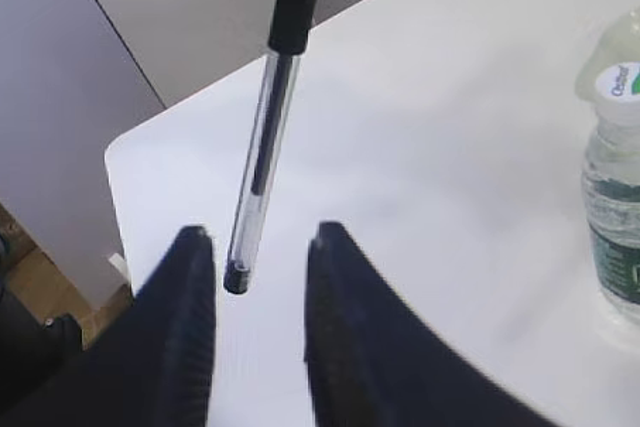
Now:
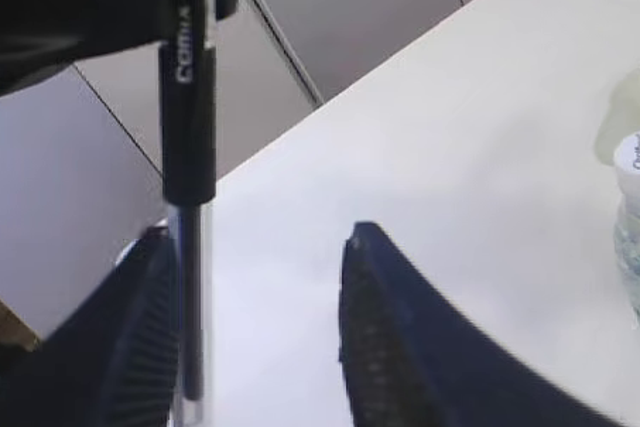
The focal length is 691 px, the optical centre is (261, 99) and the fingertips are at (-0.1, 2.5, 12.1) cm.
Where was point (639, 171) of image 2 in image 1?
[616, 98]
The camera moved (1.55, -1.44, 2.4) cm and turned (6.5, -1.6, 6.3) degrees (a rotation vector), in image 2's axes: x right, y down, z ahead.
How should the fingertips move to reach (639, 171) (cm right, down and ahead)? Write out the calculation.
Same point in image 1: (616, 98)
Lens distortion: small
Corrected for the turn = (616, 98) rotated by (-6.5, 1.6, -6.3) degrees = (644, 136)
Shift in y = 136 − 171 = -35 px
Pixels from centre = 136 − 99 = 37 px
Depth = (focal length × move down − pixels from centre × move ahead) / shift = (691 × (-1.44) − 37 × 2.4) / (-35) = (-995.04 − 88.8) / (-35) = -1083.84 / (-35) = 31.0 cm
Right of the camera ≈ 16.8 cm
Down from the camera ≈ 3.2 cm
From the fingertips = (right, down, depth) − fingertips = (16.8, 3.2, 31.0) − (-0.1, 2.5, 12.1) = (16.9, 0.7, 18.9) cm
Would closing now pinch that exact spot? no
